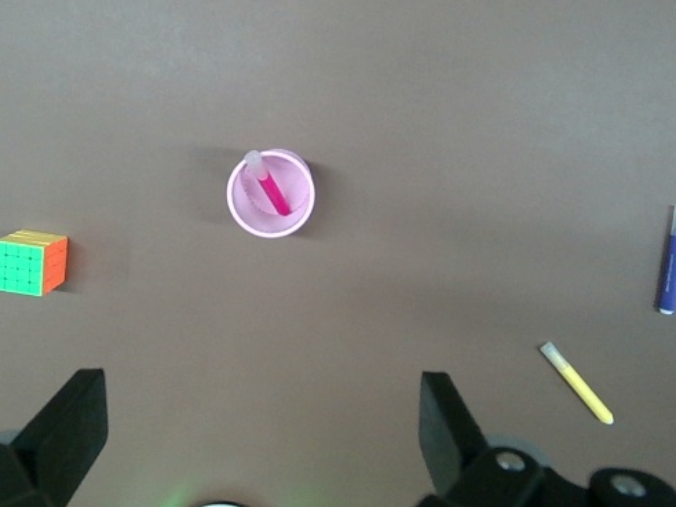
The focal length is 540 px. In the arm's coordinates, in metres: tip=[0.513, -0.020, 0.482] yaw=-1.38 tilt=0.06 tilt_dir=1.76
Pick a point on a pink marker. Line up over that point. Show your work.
Pink marker: pixel (255, 161)
Going straight down, the gripper lands at: (314, 218)
Offset right in the picture ≈ -0.055 m
Offset up in the picture ≈ 0.071 m
Picture right, in the arm's axes = (cos(yaw), sin(yaw)) = (cos(-1.38), sin(-1.38)) = (0.190, -0.982)
Picture up, in the arm's axes = (-sin(yaw), cos(yaw)) = (0.982, 0.190)
Move = offset right × picture right + offset up × picture up = -0.055 × (0.190, -0.982) + 0.071 × (0.982, 0.190) = (0.059, 0.068) m
Target = tip + move = (0.513, -0.020) + (0.059, 0.068) = (0.572, 0.048) m
Distance to move = √(0.059² + 0.068²) = 0.090 m
Lined up before moving (within 0.02 m)? 0.090 ≥ 0.02, so no
